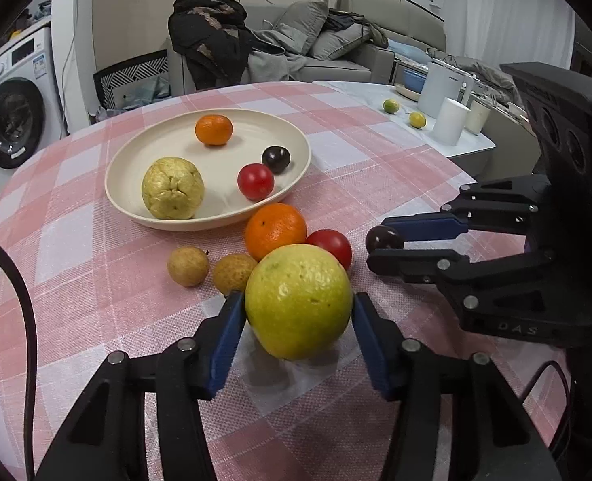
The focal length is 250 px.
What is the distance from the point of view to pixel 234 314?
0.324 feet

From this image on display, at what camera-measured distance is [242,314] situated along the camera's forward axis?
0.106 m

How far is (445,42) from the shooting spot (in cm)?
201.9

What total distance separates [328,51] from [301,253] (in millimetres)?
1604

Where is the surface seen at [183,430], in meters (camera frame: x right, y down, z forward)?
(-0.028, 0.047, 0.043)

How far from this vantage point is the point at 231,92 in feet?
1.274

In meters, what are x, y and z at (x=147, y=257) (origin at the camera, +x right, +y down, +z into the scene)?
(-0.105, 0.013, 0.155)

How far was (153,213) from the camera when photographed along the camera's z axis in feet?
0.489

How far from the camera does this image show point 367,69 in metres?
1.280

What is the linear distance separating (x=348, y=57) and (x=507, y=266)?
182.6 cm

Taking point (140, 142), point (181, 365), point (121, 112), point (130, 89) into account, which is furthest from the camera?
point (130, 89)

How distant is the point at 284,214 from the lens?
0.144 metres

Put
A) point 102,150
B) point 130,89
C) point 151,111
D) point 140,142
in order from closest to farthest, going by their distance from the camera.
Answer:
point 140,142 → point 102,150 → point 151,111 → point 130,89

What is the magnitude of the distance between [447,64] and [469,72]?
151.5 centimetres

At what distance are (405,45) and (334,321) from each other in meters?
2.428

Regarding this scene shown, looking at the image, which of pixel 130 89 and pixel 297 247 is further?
pixel 130 89

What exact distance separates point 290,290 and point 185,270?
0.229 ft

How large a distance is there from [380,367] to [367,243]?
3.60 inches

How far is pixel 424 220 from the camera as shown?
0.144 meters

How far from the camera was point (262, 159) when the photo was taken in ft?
0.704

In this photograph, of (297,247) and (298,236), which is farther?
(298,236)

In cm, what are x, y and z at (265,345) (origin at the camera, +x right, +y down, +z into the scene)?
(-1.3, 4.6, 10.3)
